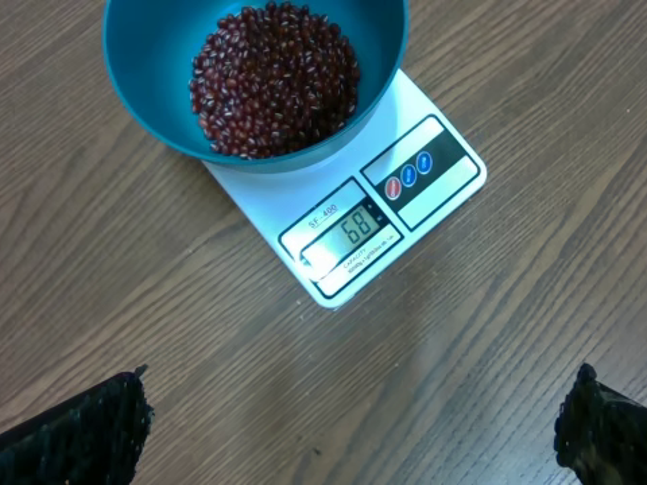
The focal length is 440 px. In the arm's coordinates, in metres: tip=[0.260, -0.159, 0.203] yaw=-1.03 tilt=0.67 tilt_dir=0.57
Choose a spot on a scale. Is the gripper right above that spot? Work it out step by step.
Scale: at (340, 213)
Where the gripper would land: (365, 356)
Gap right in the image ≈ -0.019 m
Gap up in the image ≈ 0.095 m
Image right, in the arm's axes = (cos(yaw), sin(yaw)) = (cos(-1.03), sin(-1.03)) = (0.515, -0.857)
Image up, in the arm's axes = (-sin(yaw), cos(yaw)) = (0.857, 0.515)
Move = gap right × image right + gap up × image up = -0.019 × (0.515, -0.857) + 0.095 × (0.857, 0.515) = (0.072, 0.065) m
Target = tip + move = (0.260, -0.159) + (0.072, 0.065) = (0.332, -0.094) m
Distance to move = √(0.072² + 0.065²) = 0.097 m
Lined up (within 0.02 m)? 0.097 ≥ 0.02, so no
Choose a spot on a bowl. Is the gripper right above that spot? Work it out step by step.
Bowl: at (154, 28)
Where the gripper would land: (365, 356)
Gap right in the image ≈ -0.132 m
Gap up in the image ≈ 0.198 m
Image right, in the arm's axes = (cos(yaw), sin(yaw)) = (cos(-1.03), sin(-1.03)) = (0.515, -0.857)
Image up, in the arm's axes = (-sin(yaw), cos(yaw)) = (0.857, 0.515)
Move = gap right × image right + gap up × image up = -0.132 × (0.515, -0.857) + 0.198 × (0.857, 0.515) = (0.102, 0.215) m
Target = tip + move = (0.260, -0.159) + (0.102, 0.215) = (0.362, 0.056) m
Distance to move = √(0.102² + 0.215²) = 0.238 m
Lined up (within 0.02 m)? 0.238 ≥ 0.02, so no
